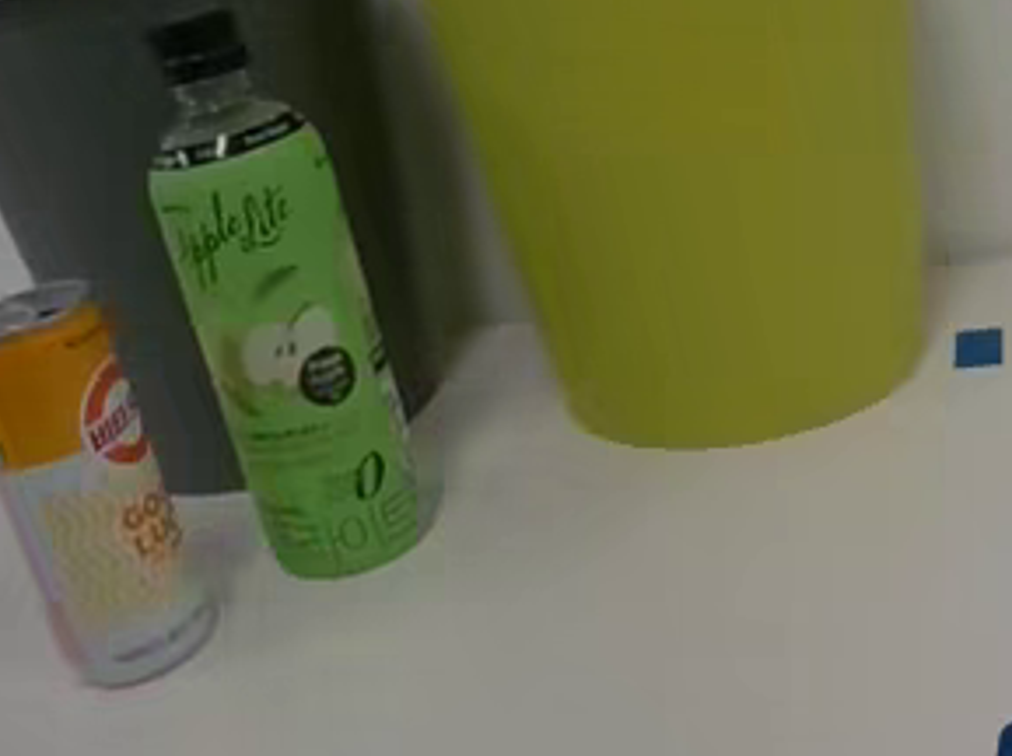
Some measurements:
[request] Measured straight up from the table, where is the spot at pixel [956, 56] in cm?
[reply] ~9.8 cm
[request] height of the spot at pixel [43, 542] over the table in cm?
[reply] ~6.0 cm
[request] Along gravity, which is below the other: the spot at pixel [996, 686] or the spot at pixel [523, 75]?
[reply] the spot at pixel [996, 686]
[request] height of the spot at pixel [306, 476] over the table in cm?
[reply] ~4.3 cm
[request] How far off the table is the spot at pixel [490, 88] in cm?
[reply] ~15.2 cm
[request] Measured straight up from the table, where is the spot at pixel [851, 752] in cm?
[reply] ~0.0 cm
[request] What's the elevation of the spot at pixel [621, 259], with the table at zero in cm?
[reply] ~8.2 cm
